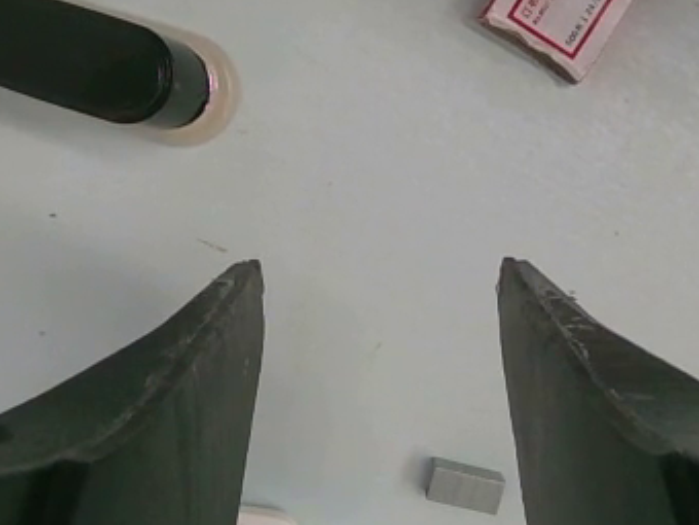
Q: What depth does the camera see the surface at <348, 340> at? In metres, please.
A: 0.286
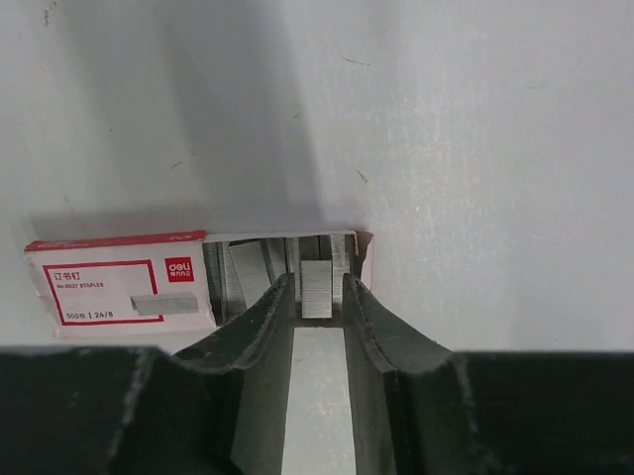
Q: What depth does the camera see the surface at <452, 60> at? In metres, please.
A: 0.131
